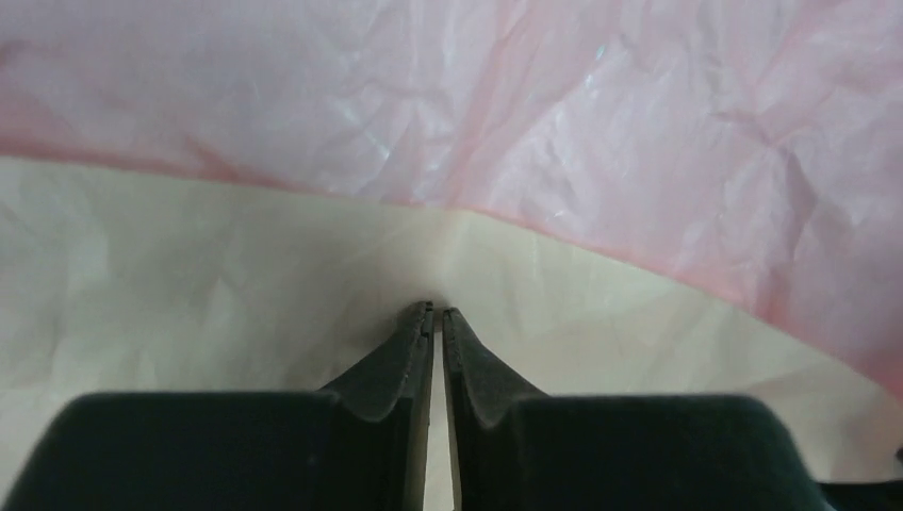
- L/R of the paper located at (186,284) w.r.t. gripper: left
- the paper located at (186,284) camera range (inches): 4
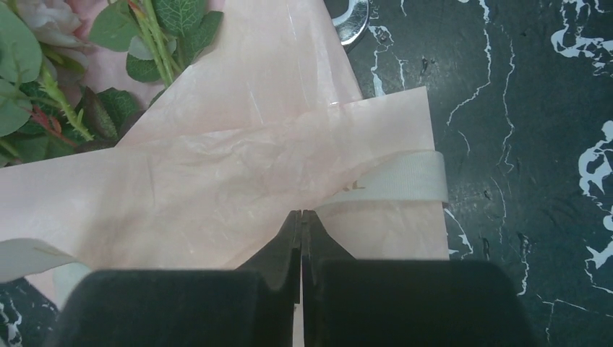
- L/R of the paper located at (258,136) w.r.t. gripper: left
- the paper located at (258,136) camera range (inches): 7
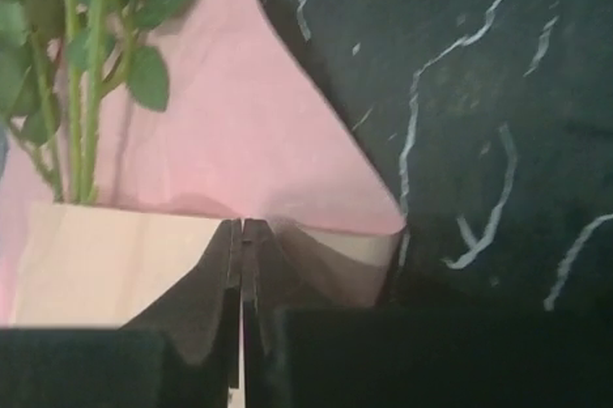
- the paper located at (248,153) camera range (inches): 6
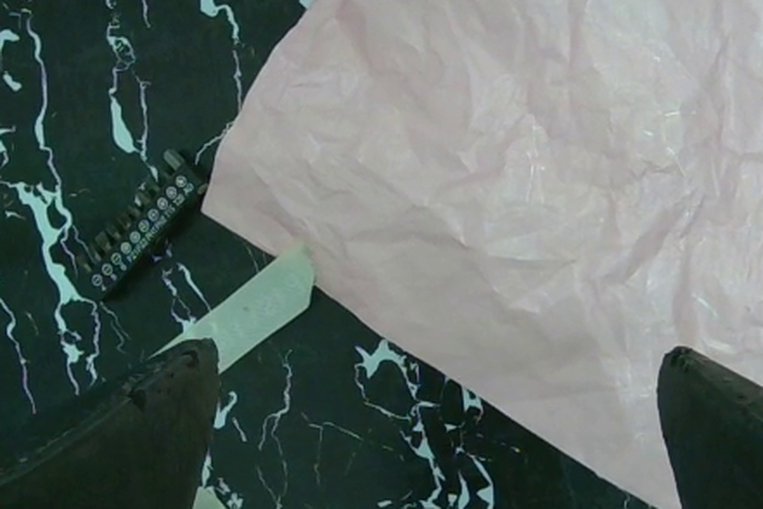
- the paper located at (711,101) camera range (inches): 11
